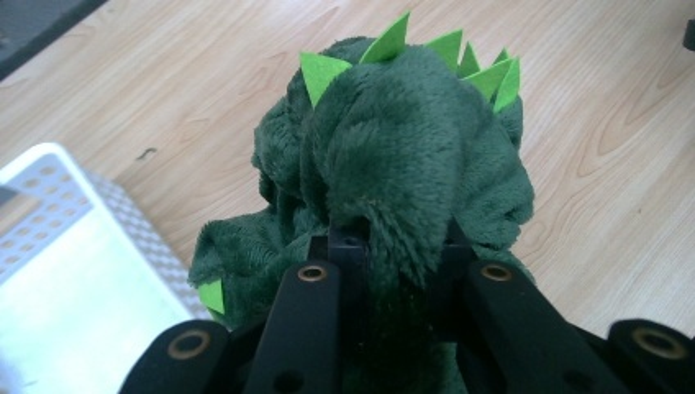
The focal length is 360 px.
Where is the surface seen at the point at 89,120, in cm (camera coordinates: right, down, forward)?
(-24.6, -7.3, 33.6)

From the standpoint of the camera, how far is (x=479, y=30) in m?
0.34

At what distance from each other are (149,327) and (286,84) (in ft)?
0.78

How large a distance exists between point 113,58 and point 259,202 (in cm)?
21.7

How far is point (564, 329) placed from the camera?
5.6 centimetres

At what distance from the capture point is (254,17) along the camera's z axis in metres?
0.35

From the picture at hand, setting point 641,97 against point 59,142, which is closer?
point 641,97

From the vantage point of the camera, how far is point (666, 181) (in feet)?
0.96

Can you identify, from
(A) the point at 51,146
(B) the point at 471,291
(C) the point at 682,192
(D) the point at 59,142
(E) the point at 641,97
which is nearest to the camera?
(B) the point at 471,291

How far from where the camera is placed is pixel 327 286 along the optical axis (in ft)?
0.23

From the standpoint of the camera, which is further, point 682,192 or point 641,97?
point 641,97

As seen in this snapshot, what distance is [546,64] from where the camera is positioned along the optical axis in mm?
325

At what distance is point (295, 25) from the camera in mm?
349

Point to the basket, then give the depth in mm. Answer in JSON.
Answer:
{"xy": [74, 271], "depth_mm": 299}

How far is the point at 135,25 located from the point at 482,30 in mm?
347

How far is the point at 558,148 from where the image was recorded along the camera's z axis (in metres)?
0.30

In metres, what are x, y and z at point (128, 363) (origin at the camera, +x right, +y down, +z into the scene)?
(-0.174, 0.132, 0.280)

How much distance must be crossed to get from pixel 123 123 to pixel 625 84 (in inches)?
18.18

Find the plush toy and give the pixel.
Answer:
(394, 164)
